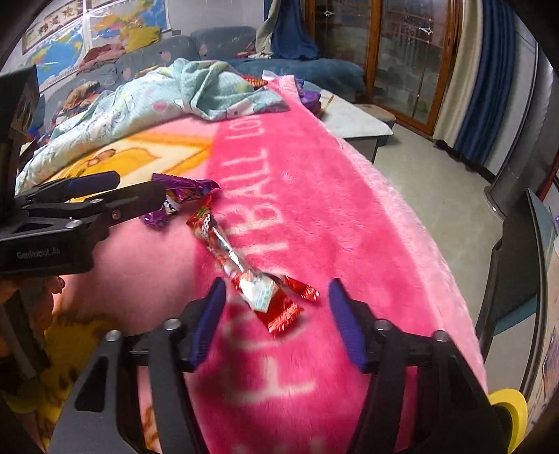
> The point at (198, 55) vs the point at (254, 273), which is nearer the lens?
point at (254, 273)
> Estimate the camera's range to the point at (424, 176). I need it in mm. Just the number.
1136
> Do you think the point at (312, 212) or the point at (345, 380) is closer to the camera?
point at (345, 380)
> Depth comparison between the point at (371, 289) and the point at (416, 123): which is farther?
point at (416, 123)
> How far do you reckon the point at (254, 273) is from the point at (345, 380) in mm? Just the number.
85
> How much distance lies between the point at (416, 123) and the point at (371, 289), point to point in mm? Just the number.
2195
